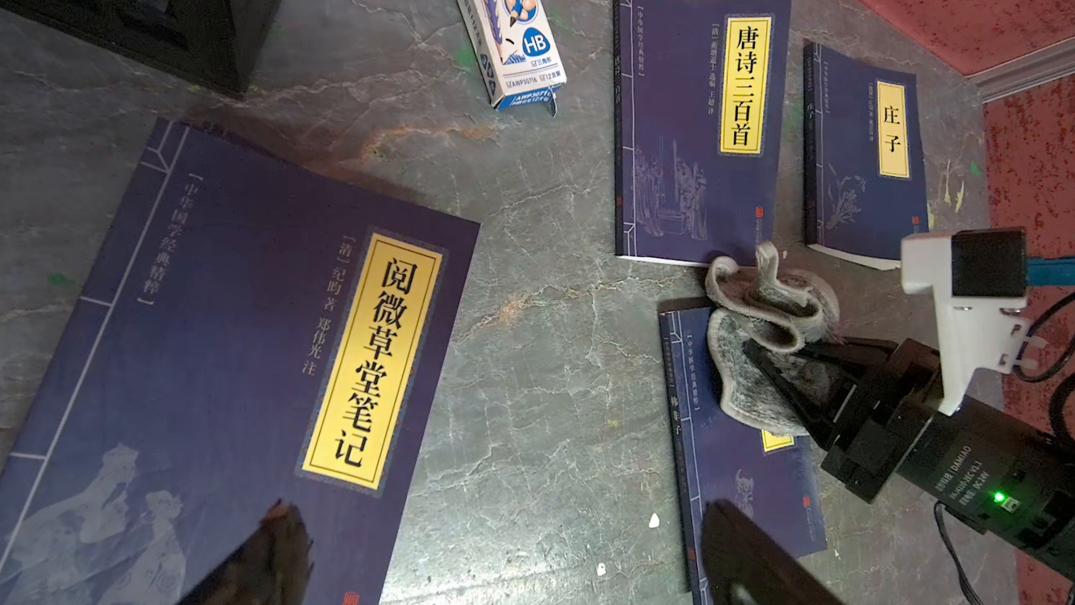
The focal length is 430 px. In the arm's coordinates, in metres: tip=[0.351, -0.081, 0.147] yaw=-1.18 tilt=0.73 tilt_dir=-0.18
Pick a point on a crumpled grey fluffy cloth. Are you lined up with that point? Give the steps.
Crumpled grey fluffy cloth: pixel (763, 333)
Where the gripper would land if it went straight down: (413, 444)
Error right in the image ≈ 0.245 m
Error up in the image ≈ 0.043 m
Image right, in the arm's axes = (cos(yaw), sin(yaw)) = (cos(-1.18), sin(-1.18)) = (0.381, -0.925)
Image up, in the arm's axes = (-sin(yaw), cos(yaw)) = (0.925, 0.381)
Move = error right × image right + error up × image up = 0.245 × (0.381, -0.925) + 0.043 × (0.925, 0.381) = (0.133, -0.210) m
Target = tip + move = (0.351, -0.081) + (0.133, -0.210) = (0.484, -0.291) m
Distance to move = √(0.133² + (-0.210)²) = 0.249 m
Lined up (within 0.02 m)? 0.249 ≥ 0.02, so no
